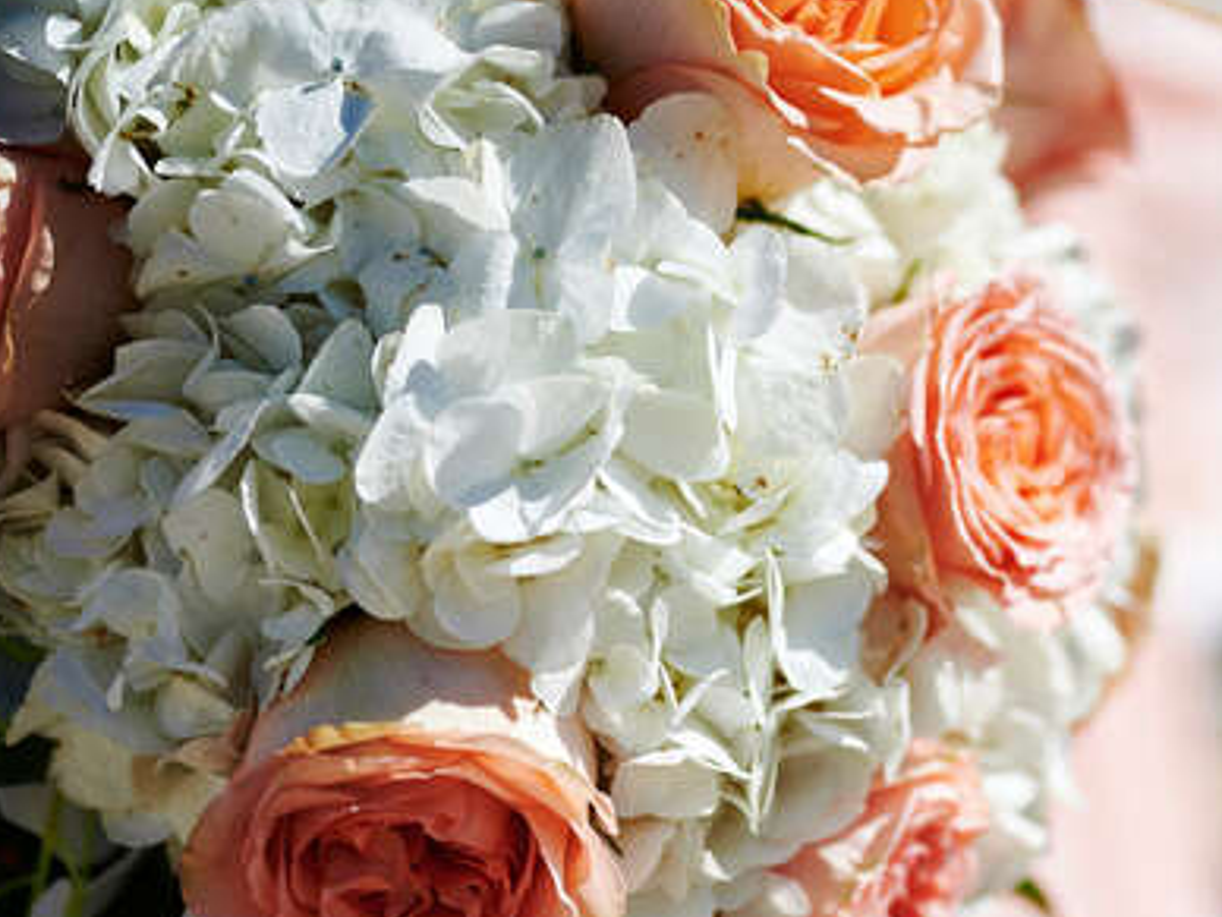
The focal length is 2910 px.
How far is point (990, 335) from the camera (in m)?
0.537
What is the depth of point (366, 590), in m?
0.493
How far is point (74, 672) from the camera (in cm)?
51.2
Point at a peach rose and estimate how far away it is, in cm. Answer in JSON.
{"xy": [407, 839], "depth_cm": 49.3}
